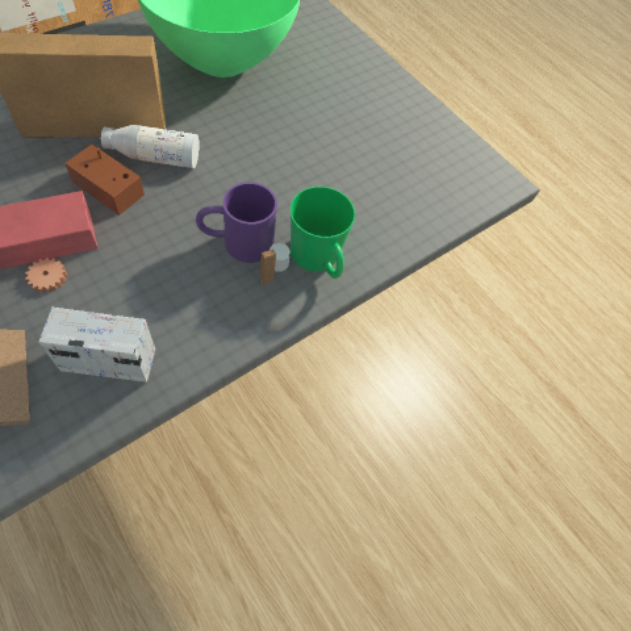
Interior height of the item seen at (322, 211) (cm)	8.2 centimeters
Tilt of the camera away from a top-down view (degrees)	30°
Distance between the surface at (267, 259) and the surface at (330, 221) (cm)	12.7 centimeters
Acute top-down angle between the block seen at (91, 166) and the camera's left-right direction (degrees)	35°
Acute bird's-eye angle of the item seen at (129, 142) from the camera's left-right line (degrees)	6°
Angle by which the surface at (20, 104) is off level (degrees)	90°
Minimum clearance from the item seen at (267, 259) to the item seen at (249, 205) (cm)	2.8 centimeters
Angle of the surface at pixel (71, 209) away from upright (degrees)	90°
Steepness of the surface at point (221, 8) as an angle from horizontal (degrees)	50°
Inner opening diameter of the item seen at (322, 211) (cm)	8.0 centimeters
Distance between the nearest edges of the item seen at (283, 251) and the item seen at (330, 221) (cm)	0.5 centimeters
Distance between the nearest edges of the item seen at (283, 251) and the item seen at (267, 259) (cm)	1.0 centimeters
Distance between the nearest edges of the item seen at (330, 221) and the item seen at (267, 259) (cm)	3.6 centimeters
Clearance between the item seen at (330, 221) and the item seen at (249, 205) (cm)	1.7 centimeters
